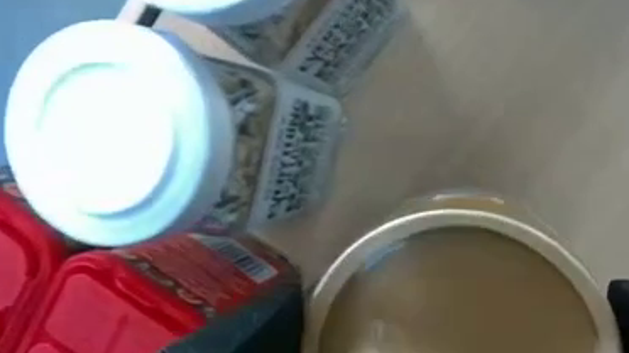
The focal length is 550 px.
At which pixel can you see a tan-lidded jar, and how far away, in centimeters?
(457,348), 8.8 centimeters

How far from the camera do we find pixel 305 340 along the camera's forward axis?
0.097m

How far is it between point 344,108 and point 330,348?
12.2 centimetres

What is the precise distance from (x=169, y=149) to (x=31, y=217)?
6.7 cm

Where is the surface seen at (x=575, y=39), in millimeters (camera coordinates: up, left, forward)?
(48, -90, 181)

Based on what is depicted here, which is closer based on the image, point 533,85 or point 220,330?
point 220,330

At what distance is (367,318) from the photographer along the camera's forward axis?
0.094 meters

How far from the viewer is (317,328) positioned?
0.096m

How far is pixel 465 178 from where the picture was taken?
0.194 metres

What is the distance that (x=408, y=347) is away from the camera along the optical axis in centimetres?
9.1

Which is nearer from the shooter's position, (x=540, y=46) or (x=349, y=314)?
(x=349, y=314)

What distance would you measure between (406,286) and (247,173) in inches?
2.07

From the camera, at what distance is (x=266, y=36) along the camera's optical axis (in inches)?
4.82

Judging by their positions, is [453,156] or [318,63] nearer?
[318,63]

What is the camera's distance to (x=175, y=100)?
0.105 m

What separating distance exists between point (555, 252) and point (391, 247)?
0.027 m

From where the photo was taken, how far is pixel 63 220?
11.4 centimetres

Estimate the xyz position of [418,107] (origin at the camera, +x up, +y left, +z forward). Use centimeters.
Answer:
(2.5, -3.8, 19.8)
